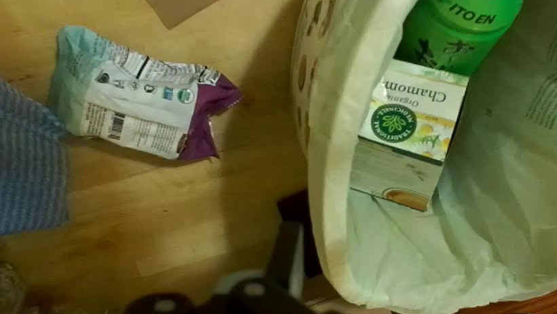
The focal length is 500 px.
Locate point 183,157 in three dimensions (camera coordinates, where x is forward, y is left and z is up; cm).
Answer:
(43.6, 7.9, -0.1)

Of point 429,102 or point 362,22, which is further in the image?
point 429,102

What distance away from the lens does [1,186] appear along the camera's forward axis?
17.24 inches

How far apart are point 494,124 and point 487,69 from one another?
43mm

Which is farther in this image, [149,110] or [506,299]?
[149,110]

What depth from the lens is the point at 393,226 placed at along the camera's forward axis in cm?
38.6

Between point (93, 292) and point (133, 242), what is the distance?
0.234 ft

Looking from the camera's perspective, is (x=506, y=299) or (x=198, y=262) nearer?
(x=506, y=299)

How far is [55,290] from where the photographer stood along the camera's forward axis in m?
0.519

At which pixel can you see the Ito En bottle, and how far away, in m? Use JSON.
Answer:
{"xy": [468, 18], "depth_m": 0.285}

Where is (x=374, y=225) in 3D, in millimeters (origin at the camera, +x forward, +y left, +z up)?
(382, -76, -54)

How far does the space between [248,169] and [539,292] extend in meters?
0.289

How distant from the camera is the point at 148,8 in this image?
419 mm

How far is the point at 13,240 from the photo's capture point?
1.600 feet

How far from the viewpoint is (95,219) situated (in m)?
0.495

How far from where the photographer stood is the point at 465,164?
1.275 ft

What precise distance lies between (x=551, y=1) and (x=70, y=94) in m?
0.344

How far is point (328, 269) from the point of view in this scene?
31.3 centimetres
